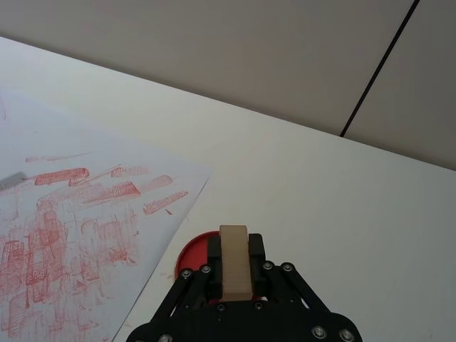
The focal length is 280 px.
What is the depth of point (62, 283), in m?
0.20
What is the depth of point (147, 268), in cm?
21.6
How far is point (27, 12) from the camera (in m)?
0.39
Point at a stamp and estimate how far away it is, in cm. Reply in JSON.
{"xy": [236, 262], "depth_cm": 15.4}
